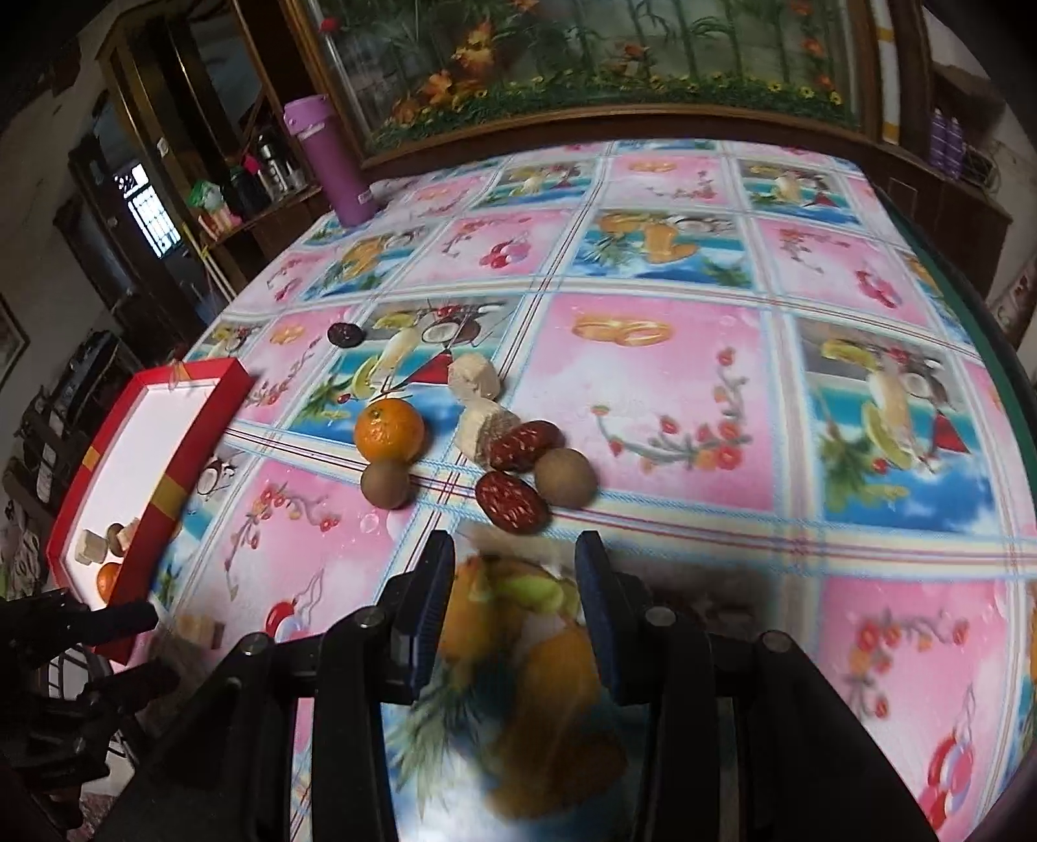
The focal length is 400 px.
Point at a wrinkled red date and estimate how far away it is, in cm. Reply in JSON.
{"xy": [512, 507], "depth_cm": 14.2}
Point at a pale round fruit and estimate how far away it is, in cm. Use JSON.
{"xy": [567, 480], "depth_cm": 13.8}
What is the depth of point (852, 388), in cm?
14.3
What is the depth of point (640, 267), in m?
0.24
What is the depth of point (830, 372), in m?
0.15
